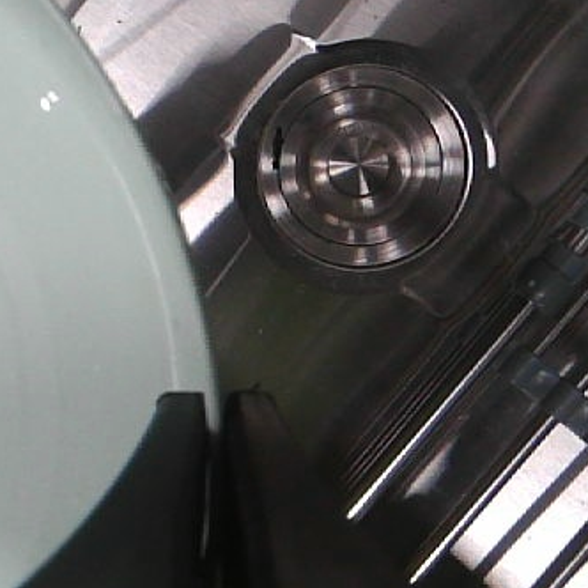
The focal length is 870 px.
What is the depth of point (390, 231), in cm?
44.9
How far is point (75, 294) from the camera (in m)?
0.15
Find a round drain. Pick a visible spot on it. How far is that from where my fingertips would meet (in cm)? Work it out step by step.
Where the fingertips would meet: pixel (218, 453), depth: about 12.0 cm
Round drain: pixel (355, 154), depth: about 45.1 cm
Forward = object depth - fingertip depth = 45.1 - 12.0 = 33.1 cm
Right of the fingertips: about 7.1 cm
Down from the fingertips: about -7.2 cm
Distance = sqrt(forward^2 + right^2 + down^2) = sqrt(33.1^2 + 7.1^2 + (-7.2)^2) = 34.6 cm
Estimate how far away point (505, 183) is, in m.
0.44
